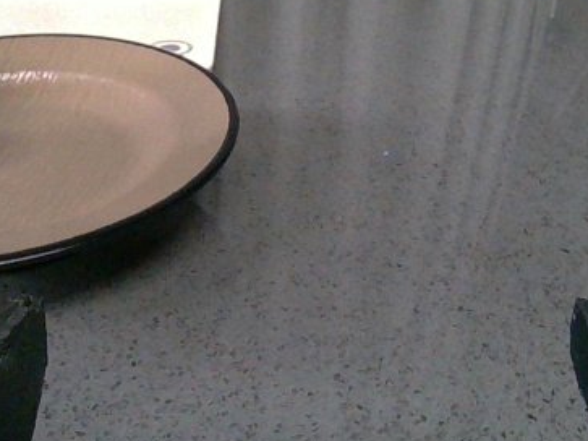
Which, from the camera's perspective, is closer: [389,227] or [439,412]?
[439,412]

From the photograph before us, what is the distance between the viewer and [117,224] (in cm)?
22.8

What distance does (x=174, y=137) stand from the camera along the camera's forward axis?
30.9 centimetres

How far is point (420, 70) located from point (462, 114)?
0.263 feet

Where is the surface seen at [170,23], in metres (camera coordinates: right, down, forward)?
(-0.108, -0.172, 0.546)

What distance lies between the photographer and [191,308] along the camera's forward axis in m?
0.264

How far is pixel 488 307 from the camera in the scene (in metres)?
0.280

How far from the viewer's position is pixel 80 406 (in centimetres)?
22.1

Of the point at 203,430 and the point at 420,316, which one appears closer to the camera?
the point at 203,430

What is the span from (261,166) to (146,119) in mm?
70

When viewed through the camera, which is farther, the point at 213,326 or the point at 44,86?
the point at 44,86

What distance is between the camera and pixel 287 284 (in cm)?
28.2

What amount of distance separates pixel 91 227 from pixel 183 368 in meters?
0.062

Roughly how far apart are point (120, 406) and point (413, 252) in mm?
152

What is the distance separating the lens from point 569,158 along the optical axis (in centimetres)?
39.6

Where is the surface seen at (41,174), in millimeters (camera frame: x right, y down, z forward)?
(-125, -23, 309)

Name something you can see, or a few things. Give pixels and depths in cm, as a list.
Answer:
- bench [454, 180]: 36.6 cm

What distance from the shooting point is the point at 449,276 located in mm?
295
